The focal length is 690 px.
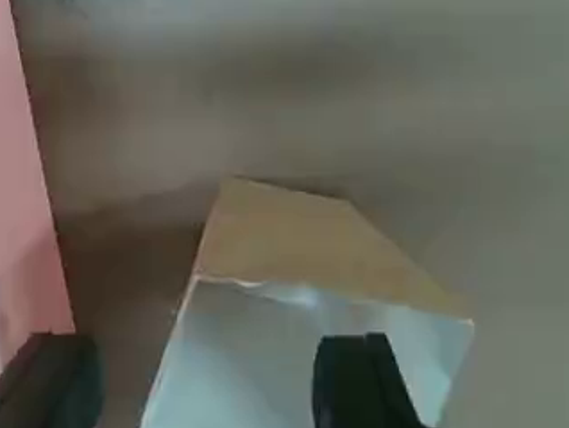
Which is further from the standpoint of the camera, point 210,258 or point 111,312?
point 111,312

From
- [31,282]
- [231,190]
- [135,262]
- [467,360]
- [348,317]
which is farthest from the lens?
[467,360]

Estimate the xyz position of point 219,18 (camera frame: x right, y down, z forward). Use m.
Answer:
(-0.025, -0.074, 0.256)

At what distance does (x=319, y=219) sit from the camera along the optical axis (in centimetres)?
24.2

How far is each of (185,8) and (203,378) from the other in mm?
143

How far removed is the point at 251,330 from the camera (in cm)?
17.1

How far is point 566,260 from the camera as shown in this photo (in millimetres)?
302

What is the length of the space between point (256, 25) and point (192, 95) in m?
0.037

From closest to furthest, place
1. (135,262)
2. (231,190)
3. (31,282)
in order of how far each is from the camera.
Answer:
(31,282)
(231,190)
(135,262)

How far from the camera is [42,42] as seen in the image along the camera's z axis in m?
0.254

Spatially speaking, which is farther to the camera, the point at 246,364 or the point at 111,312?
the point at 111,312

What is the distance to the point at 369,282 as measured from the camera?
0.184 metres

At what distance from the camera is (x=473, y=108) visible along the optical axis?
27.7 centimetres

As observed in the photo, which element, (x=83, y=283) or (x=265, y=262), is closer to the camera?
(x=265, y=262)

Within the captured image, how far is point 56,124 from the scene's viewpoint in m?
0.264

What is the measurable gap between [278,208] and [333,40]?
7.1 cm

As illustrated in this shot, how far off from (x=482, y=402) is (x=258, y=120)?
6.41 inches

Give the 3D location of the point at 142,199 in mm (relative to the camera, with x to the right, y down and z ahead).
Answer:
(-57, -6, 277)

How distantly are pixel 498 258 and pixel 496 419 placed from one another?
7.8cm

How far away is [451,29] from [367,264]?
0.115 m

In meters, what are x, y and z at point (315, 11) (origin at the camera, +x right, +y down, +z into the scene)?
(0.012, -0.077, 0.259)

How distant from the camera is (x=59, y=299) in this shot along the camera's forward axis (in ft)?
0.885

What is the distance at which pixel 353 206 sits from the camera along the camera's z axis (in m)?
0.279
